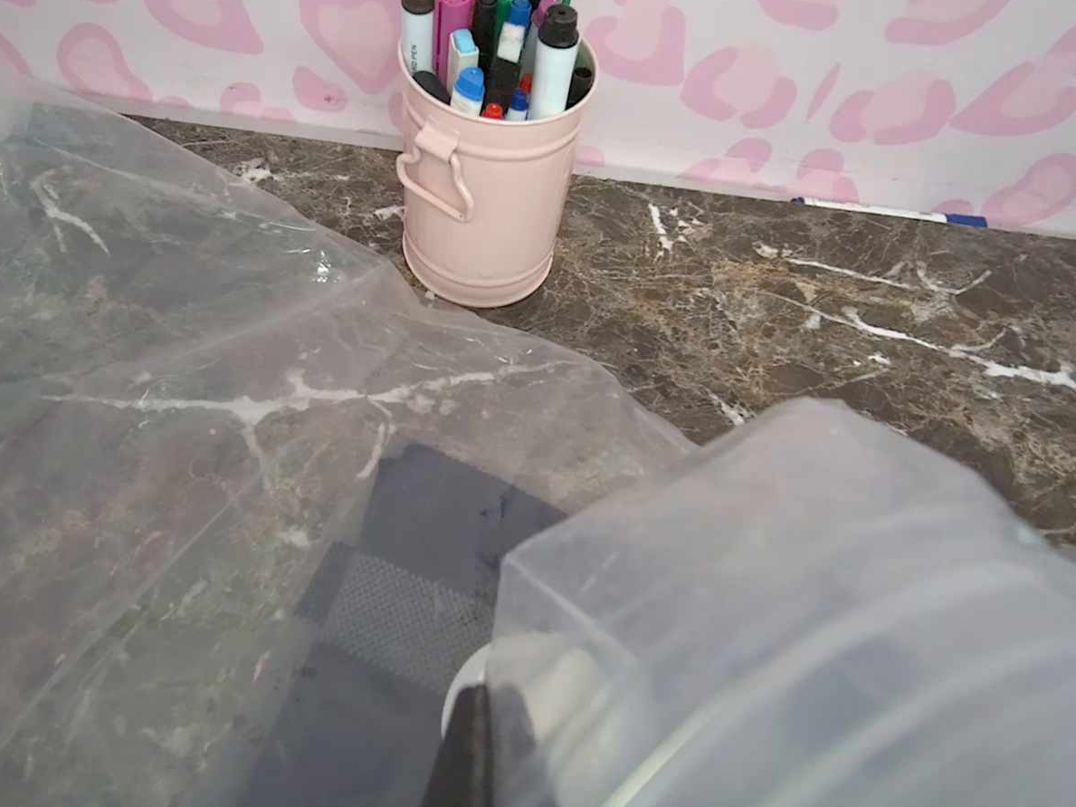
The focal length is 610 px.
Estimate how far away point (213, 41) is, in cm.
40.0
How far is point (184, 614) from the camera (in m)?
0.251
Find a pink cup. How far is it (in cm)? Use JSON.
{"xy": [484, 176], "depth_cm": 27.6}
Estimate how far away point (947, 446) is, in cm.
33.2
